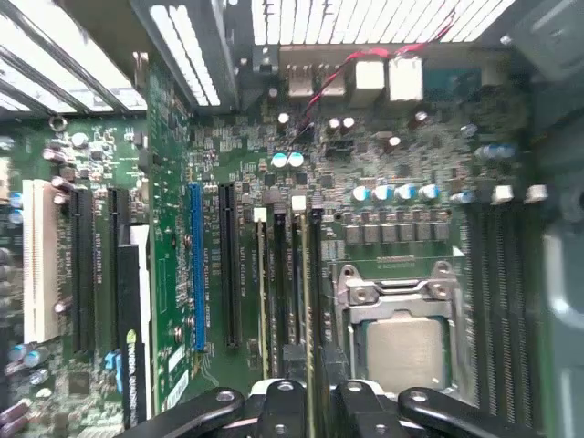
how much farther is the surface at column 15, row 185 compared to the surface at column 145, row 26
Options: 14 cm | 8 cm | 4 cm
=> 8 cm
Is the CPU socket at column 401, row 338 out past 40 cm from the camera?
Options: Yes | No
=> No
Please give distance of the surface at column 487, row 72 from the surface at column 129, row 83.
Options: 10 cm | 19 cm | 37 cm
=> 19 cm
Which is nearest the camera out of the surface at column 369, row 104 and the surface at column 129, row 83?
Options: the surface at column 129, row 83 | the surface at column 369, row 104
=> the surface at column 129, row 83
